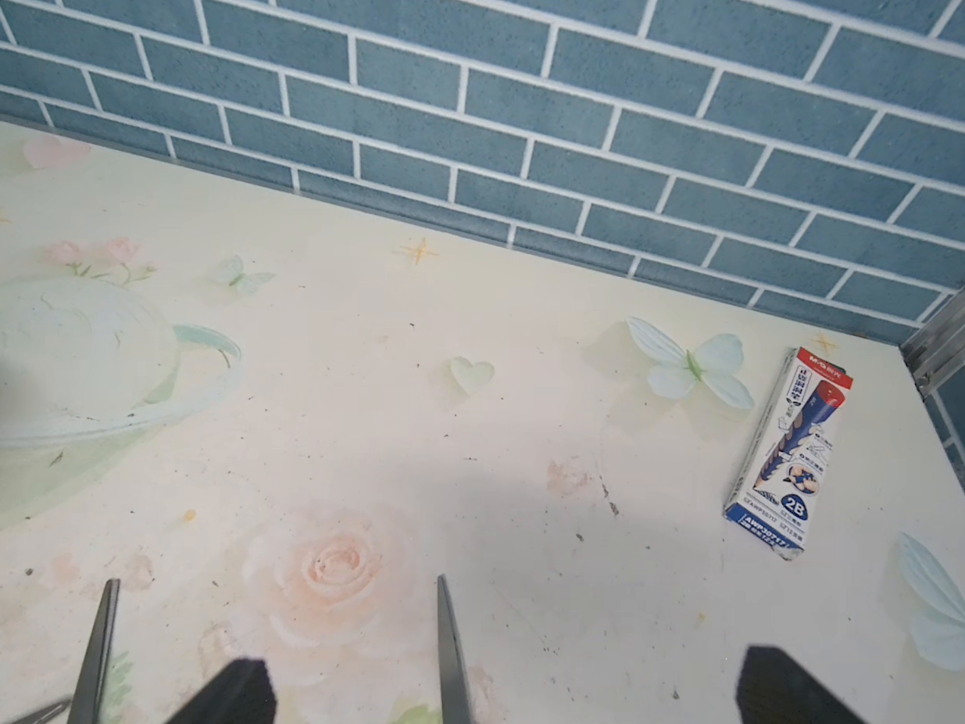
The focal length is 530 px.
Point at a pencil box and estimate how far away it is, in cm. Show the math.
Location: (788, 447)
Edge pixels: (755, 438), (827, 464)
Size in the image = sqrt((827 - 755)**2 + (464 - 438)**2) = 77 px
True size ~ 5.4 cm
Depth = focal length * true size / size in the image = 530 * 5.4 / 77 = 37.2 cm
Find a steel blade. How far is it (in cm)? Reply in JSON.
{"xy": [456, 700], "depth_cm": 26.7}
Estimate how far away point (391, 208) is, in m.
0.526
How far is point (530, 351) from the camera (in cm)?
42.6
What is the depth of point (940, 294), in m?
0.498
